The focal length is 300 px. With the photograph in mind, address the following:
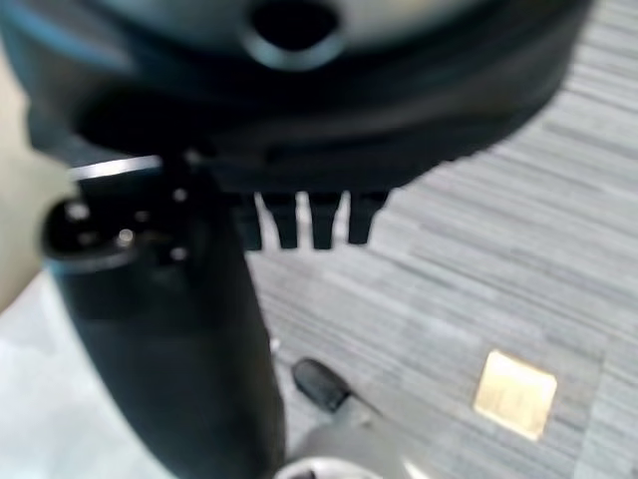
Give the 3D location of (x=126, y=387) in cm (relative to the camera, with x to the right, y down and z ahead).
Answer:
(-4.7, 3.4, 7.4)

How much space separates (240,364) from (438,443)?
0.60 meters

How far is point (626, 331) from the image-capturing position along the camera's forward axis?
0.56 m

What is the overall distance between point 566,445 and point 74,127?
75.5 centimetres

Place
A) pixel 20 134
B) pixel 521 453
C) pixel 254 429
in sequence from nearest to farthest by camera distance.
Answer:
1. pixel 254 429
2. pixel 20 134
3. pixel 521 453

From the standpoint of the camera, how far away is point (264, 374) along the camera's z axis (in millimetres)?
100

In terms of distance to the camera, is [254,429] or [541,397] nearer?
[254,429]

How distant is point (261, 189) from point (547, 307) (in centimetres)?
70.2

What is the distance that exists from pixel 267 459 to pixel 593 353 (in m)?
0.69

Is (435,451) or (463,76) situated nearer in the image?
(463,76)

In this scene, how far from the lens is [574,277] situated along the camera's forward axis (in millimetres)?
599

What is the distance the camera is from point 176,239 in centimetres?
6.9

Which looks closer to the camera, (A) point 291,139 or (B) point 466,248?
(A) point 291,139

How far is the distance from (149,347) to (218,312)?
17mm

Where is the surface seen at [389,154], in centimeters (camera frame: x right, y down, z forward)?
(1.6, -2.1, 6.7)

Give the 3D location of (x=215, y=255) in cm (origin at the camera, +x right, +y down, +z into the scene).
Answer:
(-2.6, 0.2, 7.7)

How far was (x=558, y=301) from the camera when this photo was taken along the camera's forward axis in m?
0.59

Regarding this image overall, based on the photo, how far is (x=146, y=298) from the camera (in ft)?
0.22

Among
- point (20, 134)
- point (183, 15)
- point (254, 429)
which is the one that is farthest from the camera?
point (20, 134)

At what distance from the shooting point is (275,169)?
6.9 centimetres

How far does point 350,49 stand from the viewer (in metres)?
0.05

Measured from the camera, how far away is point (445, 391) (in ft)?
1.86

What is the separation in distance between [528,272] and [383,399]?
38.9 centimetres
